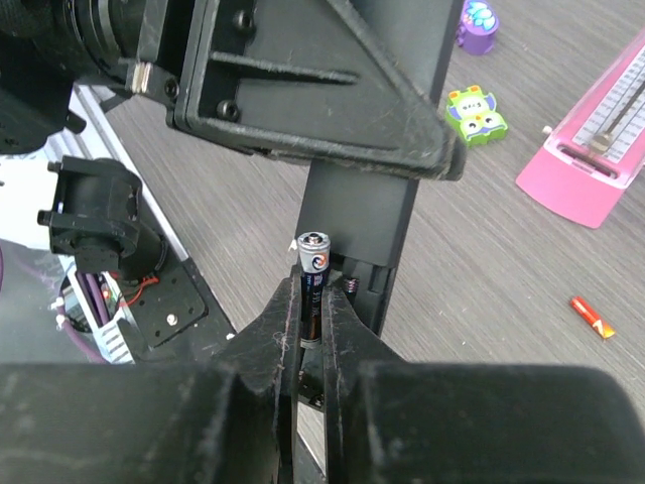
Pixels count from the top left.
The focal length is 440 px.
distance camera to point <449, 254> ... 44.3 centimetres
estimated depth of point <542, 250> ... 43.2 centimetres
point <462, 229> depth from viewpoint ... 45.2 centimetres
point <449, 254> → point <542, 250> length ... 9.0 centimetres
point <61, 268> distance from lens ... 49.4 centimetres
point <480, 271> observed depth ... 43.2 centimetres
